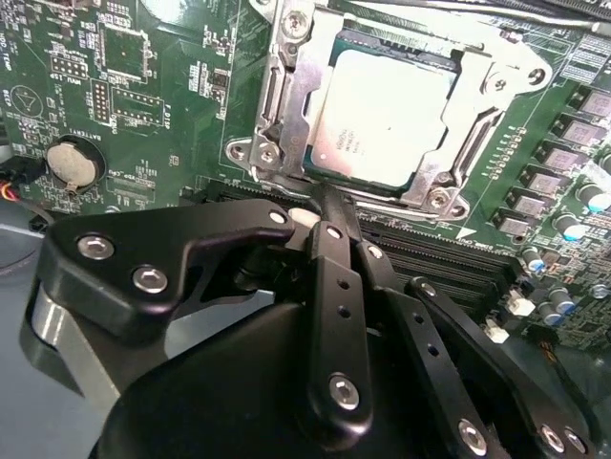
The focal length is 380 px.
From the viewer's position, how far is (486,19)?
0.12m

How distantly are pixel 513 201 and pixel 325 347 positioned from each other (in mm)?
119

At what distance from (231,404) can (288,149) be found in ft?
0.33

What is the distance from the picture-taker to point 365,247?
0.12 metres

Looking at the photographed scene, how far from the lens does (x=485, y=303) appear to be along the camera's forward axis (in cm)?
18.0

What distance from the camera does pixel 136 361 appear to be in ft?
0.22

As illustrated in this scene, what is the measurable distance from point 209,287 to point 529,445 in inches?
3.17

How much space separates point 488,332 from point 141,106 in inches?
7.15

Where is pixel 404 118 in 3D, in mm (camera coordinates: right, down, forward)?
(35, -38, 132)

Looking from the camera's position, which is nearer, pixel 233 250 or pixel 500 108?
pixel 233 250

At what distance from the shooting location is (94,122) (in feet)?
0.50

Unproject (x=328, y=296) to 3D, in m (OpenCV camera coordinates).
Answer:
(0.006, 0.015, 0.085)

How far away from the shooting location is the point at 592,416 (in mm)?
167

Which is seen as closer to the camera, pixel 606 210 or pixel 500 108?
pixel 500 108

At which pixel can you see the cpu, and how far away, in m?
(387,115), 0.132 m

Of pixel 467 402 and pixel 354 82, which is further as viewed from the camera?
pixel 354 82

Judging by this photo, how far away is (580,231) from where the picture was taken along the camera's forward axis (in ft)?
0.50

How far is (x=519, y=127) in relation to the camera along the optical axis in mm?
138
